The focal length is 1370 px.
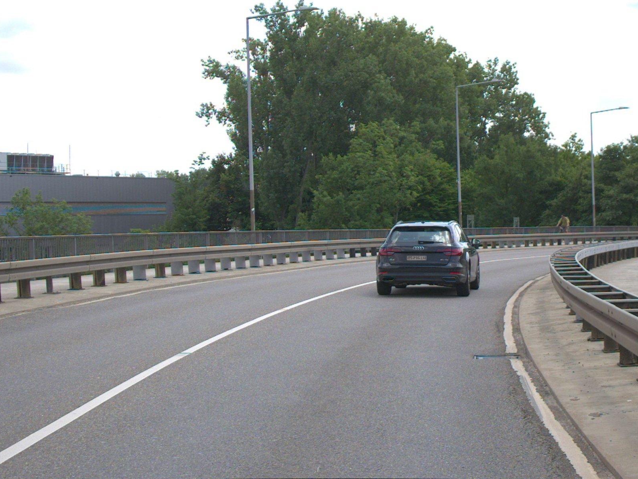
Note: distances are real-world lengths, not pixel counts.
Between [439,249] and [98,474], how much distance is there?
17.1 meters

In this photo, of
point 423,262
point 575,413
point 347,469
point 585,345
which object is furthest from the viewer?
point 423,262

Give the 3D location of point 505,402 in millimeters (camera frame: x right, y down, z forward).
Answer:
(1575, 1371, 11560)

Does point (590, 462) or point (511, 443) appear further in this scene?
point (511, 443)

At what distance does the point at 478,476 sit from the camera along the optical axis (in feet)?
27.3

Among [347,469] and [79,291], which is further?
[79,291]

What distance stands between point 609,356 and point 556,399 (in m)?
2.65

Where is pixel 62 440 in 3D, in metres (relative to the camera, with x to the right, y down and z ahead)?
(-1.75, 1.36, 9.33)

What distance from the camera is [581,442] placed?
9.29m

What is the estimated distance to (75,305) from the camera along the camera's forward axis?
22.6 m

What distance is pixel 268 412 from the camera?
10789 millimetres

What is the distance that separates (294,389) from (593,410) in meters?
2.88

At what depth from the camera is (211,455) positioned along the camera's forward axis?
28.9 feet

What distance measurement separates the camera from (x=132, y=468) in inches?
330

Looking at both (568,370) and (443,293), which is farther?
(443,293)

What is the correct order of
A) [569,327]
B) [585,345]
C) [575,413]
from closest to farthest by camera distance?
[575,413]
[585,345]
[569,327]

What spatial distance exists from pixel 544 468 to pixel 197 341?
872 centimetres

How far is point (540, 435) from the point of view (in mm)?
9731

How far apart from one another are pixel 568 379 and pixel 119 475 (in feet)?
18.2

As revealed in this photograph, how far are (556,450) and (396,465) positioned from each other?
120 centimetres

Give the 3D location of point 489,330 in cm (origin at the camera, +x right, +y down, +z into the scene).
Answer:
(235, 124, 1874)

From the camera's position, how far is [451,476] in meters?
8.45

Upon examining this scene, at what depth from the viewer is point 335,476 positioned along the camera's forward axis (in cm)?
820
